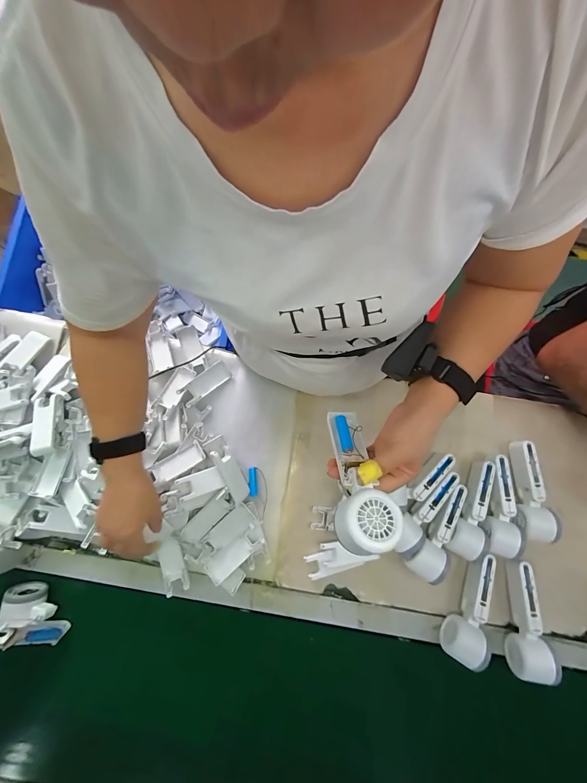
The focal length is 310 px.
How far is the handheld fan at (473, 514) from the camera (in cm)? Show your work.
Edges: (492, 462), (462, 558)
Physical span ≈ 17.8 cm
Apparent span = √((492 - 462)² + (558 - 462)²) = 101 px
Depth = focal length × physical span / apparent span = 310 × 17.8 / 101 = 54.6 cm
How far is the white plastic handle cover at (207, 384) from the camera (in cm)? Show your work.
Edges: (184, 402), (228, 370)
Physical span ≈ 10.7 cm
Apparent span = √((228 - 184)² + (402 - 370)²) = 54 px
Depth = focal length × physical span / apparent span = 310 × 10.7 / 54 = 61.4 cm
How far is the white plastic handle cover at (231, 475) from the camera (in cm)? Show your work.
Edges: (214, 452), (241, 503)
Physical span ≈ 10.4 cm
Apparent span = √((241 - 214)² + (503 - 452)²) = 58 px
Depth = focal length × physical span / apparent span = 310 × 10.4 / 58 = 55.6 cm
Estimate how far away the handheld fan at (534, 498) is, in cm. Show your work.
Edges: (513, 442), (547, 543)
Physical span ≈ 18.9 cm
Apparent span = √((547 - 513)² + (543 - 442)²) = 107 px
Depth = focal length × physical span / apparent span = 310 × 18.9 / 107 = 54.8 cm
